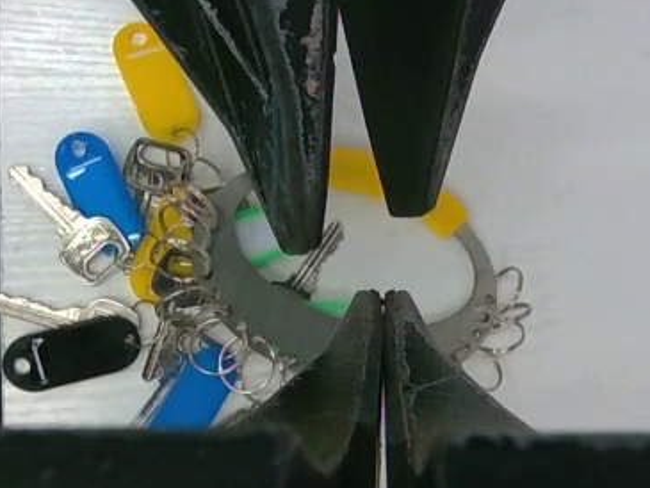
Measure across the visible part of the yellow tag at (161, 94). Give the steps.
Actual span: about 4.8 cm
Edge pixels: (132, 23), (181, 139)
Apparent span = sqrt((181 - 132)^2 + (139 - 23)^2) = 126 px
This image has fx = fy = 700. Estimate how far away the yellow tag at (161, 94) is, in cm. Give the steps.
Distance = focal length * actual span / apparent span = 700 * 4.8 / 126 = 26.7 cm
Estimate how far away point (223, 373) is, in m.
0.27
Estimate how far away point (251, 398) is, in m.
0.28
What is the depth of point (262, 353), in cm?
27.2
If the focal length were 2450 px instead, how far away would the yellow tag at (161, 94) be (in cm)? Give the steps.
Distance = focal length * actual span / apparent span = 2450 * 4.8 / 126 = 93.3 cm
